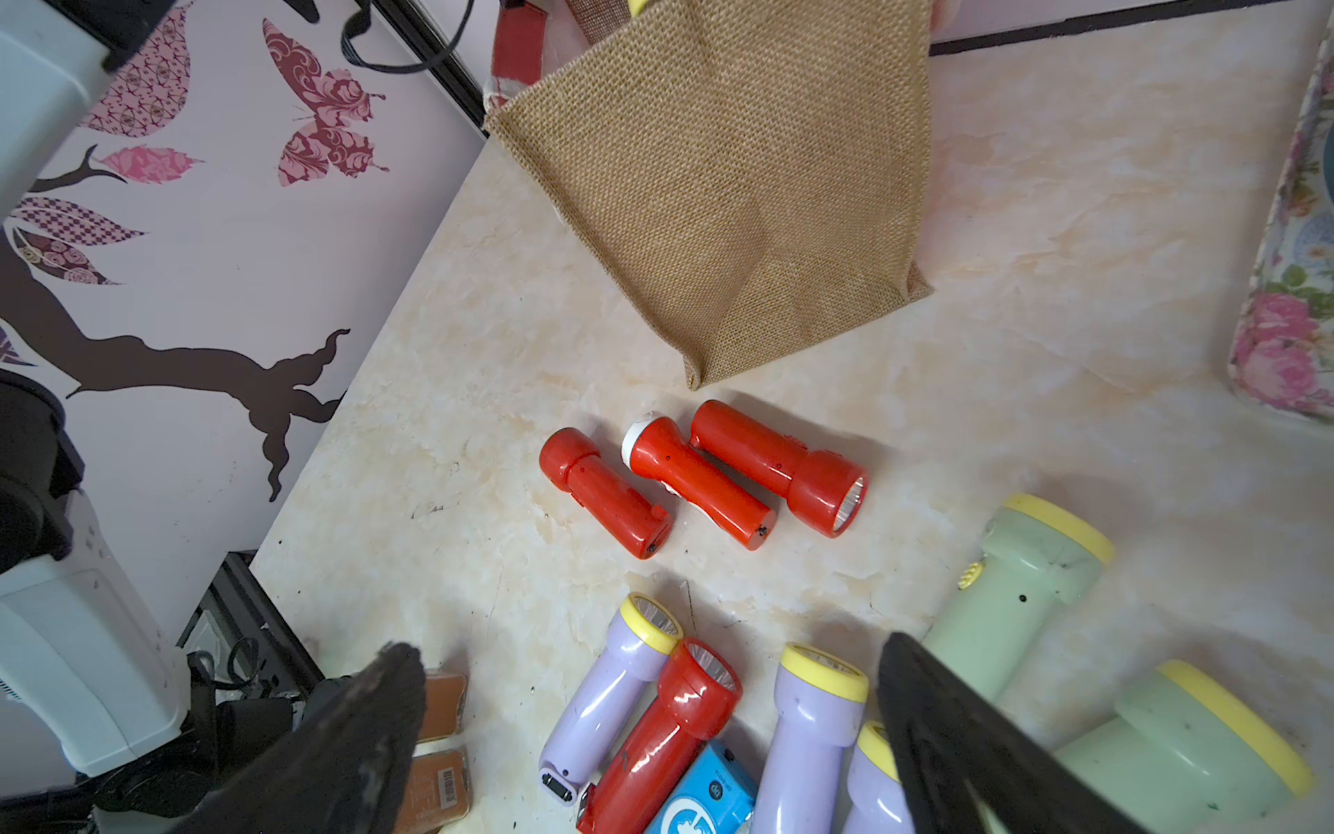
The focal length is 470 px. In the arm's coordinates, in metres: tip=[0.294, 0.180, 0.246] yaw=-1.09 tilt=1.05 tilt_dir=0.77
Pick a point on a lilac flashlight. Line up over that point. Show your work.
Lilac flashlight: at (646, 632)
Going straight down, the gripper lands at: (818, 681)
Error right in the picture ≈ -0.101 m
Error up in the picture ≈ 0.025 m
Picture right, in the arm's axes = (cos(yaw), sin(yaw)) = (cos(-1.09), sin(-1.09)) = (0.462, -0.887)
Picture up, in the arm's axes = (-sin(yaw), cos(yaw)) = (0.887, 0.462)
Move = error right × picture right + error up × picture up = -0.101 × (0.462, -0.887) + 0.025 × (0.887, 0.462) = (-0.024, 0.101) m
New position = tip + move = (0.294, 0.180) + (-0.024, 0.101) = (0.270, 0.281) m
Distance to move = √((-0.024)² + 0.101²) = 0.104 m
Lined up before the move (within 0.02 m)? 0.104 ≥ 0.02, so no
